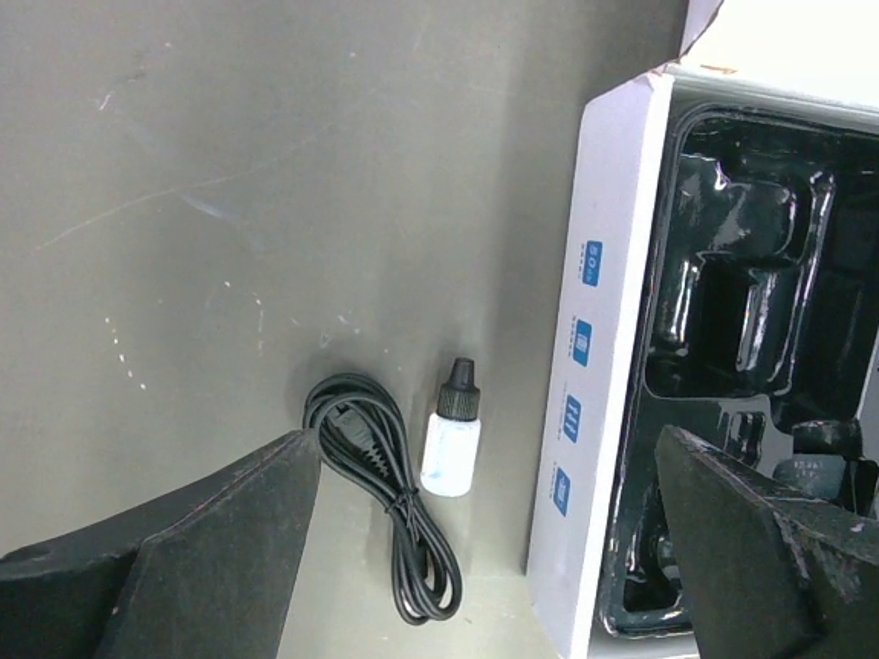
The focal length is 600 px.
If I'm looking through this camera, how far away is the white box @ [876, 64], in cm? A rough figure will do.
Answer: 19cm
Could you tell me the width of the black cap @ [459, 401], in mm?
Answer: 15mm
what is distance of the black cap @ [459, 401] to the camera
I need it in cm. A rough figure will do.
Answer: 23cm
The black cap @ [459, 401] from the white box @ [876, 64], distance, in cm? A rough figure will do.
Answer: 18cm
